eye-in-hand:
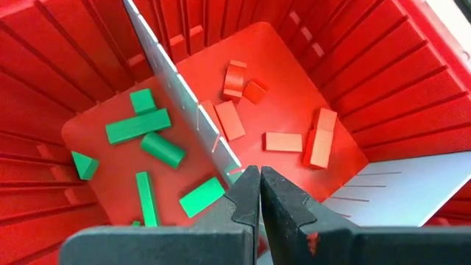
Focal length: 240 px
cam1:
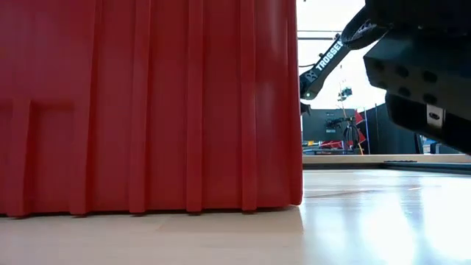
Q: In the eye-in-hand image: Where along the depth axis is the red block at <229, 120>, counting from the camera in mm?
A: 377
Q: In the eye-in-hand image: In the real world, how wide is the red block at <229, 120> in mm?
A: 31
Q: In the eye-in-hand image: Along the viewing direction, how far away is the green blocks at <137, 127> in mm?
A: 357
